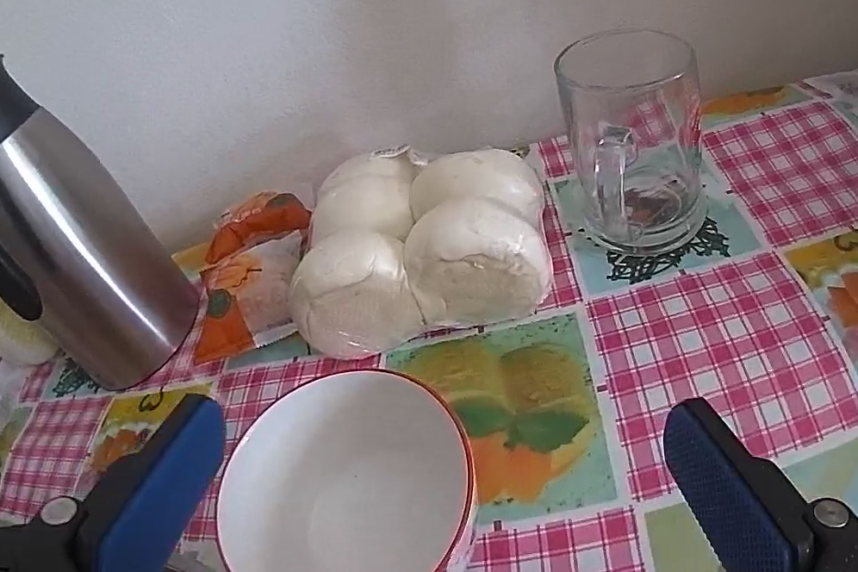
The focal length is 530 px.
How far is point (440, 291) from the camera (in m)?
0.278
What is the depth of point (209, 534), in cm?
24.6
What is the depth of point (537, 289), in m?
0.281
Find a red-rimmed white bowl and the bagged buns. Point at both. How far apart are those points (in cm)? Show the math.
Red-rimmed white bowl: pixel (345, 498), depth ≈ 23.9 cm
Bagged buns: pixel (423, 248), depth ≈ 26.9 cm
Difference in the image plane ≈ 13.0 cm
Depth difference = 26.9 - 23.9 = 3.0 cm
Straight-line distance = √(difference in the image plane² + depth difference²) = √(13.0² + 3.0²) = 13.3 cm
